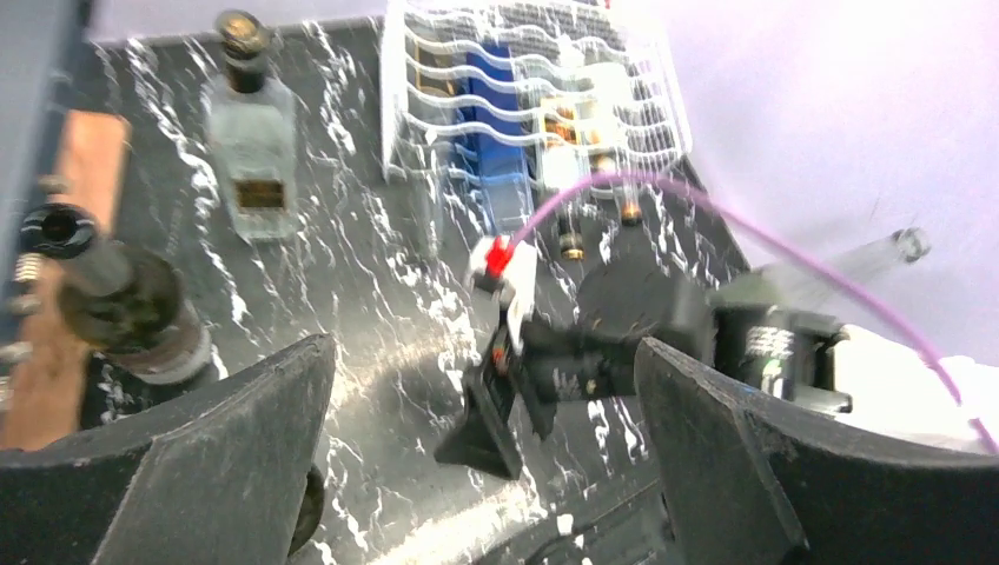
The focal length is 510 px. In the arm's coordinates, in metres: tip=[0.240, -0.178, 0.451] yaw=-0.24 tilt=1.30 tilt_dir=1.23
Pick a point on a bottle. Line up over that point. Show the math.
Bottle: at (247, 99)
Spot straight below the gripper: (342, 458)
Gap right in the image ~ -0.119 m
Gap up in the image ~ 0.239 m
Image right, in the arm's axes = (cos(yaw), sin(yaw)) = (cos(-0.24), sin(-0.24)) = (0.971, -0.238)
Image up, in the arm's axes = (-sin(yaw), cos(yaw)) = (0.238, 0.971)
Move = gap right * image right + gap up * image up = -0.119 * (0.971, -0.238) + 0.239 * (0.238, 0.971) = (-0.059, 0.260) m
New position = tip + move = (0.240, -0.178) + (-0.059, 0.260) = (0.181, 0.082) m
Length of the move = sqrt((-0.059)**2 + 0.260**2) = 0.267 m
Lined up to begin with (within 0.02 m)? 0.267 >= 0.02, so no
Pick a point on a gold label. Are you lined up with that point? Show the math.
Gold label: at (258, 193)
Spot straight below the gripper: (342, 458)
Gap right in the image ~ -0.113 m
Gap up in the image ~ 0.223 m
Image right, in the arm's axes = (cos(yaw), sin(yaw)) = (cos(-0.24), sin(-0.24)) = (0.971, -0.238)
Image up, in the arm's axes = (-sin(yaw), cos(yaw)) = (0.238, 0.971)
Move = gap right * image right + gap up * image up = -0.113 * (0.971, -0.238) + 0.223 * (0.238, 0.971) = (-0.057, 0.243) m
New position = tip + move = (0.240, -0.178) + (-0.057, 0.243) = (0.183, 0.065) m
Length of the move = sqrt((-0.057)**2 + 0.243**2) = 0.250 m
Lined up (within 0.02 m)? 0.250 >= 0.02, so no
